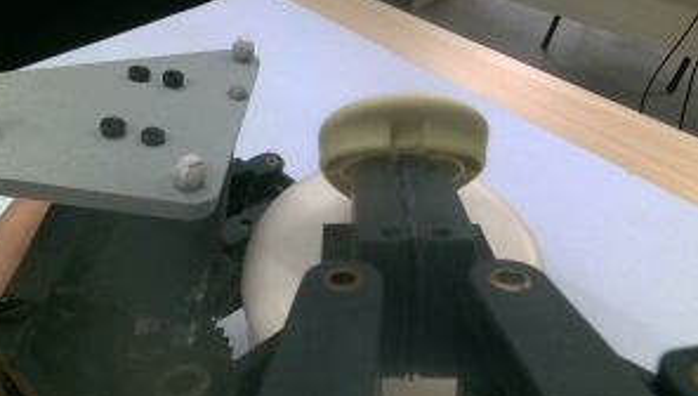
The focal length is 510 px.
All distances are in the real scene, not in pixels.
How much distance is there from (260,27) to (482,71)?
201 millimetres

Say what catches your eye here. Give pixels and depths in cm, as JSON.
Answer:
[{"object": "knob", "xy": [404, 133], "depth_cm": 10.3}]

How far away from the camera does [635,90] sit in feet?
5.07

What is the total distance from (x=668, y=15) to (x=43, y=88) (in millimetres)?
1458

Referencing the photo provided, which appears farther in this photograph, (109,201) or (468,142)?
(468,142)

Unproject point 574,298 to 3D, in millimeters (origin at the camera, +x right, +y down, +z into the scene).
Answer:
(111, 49, 255)

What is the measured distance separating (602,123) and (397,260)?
0.37 m

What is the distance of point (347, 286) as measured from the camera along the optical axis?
69mm

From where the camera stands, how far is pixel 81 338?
11.4 cm

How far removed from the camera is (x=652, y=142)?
1.235ft

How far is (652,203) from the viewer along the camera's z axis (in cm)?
29.9

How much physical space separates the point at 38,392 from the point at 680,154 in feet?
1.33

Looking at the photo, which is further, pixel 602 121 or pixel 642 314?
pixel 602 121

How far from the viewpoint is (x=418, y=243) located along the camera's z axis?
7.7 cm

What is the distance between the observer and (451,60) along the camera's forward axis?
45.5 cm

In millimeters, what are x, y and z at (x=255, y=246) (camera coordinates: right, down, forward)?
(-24, 12, 133)

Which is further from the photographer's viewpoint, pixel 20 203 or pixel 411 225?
pixel 20 203

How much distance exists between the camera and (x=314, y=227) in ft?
0.41
